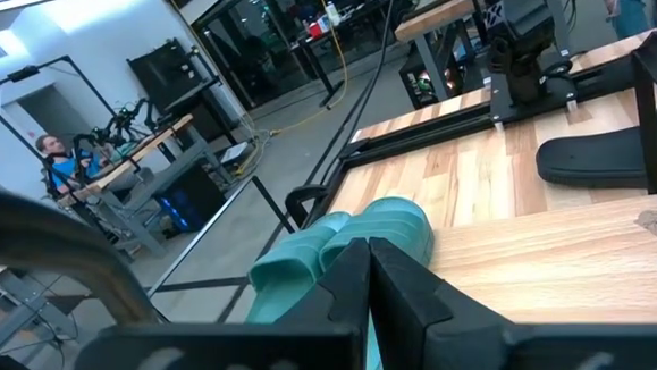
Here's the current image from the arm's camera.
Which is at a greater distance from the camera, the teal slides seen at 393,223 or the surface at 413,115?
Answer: the surface at 413,115
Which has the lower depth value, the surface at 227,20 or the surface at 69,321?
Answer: the surface at 69,321
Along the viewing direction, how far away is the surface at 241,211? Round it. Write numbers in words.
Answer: eleven feet
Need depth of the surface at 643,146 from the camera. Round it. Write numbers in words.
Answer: one foot
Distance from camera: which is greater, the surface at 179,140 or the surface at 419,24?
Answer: the surface at 179,140
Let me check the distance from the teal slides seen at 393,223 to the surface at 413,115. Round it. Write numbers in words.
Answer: two feet
